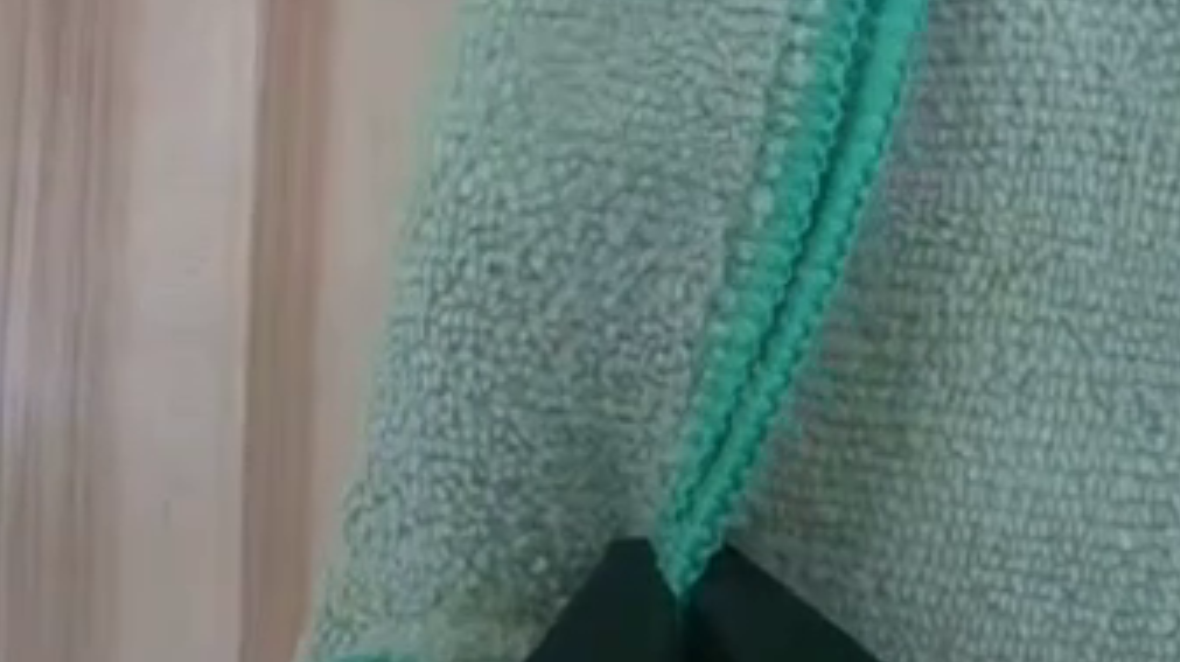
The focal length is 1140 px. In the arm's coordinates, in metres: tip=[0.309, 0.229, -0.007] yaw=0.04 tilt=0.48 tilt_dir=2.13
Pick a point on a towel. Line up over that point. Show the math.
Towel: pixel (470, 558)
Where the gripper would land: (656, 575)
Offset right in the image ≈ -0.018 m
Offset up in the image ≈ 0.002 m
Image right, in the arm's axes = (cos(yaw), sin(yaw)) = (cos(0.04), sin(0.04)) = (0.999, 0.040)
Image up, in the arm's axes = (-sin(yaw), cos(yaw)) = (-0.040, 0.999)
Move = offset right · image right + offset up · image up = -0.018 · (0.999, 0.040) + 0.002 · (-0.040, 0.999) = (-0.018, 0.001) m
Goal = tip + move = (0.309, 0.229) + (-0.018, 0.001) = (0.291, 0.230) m
Length of the move = √((-0.018)² + 0.001²) = 0.018 m
Lined up already (within 0.02 m)? 0.018 < 0.02, so yes
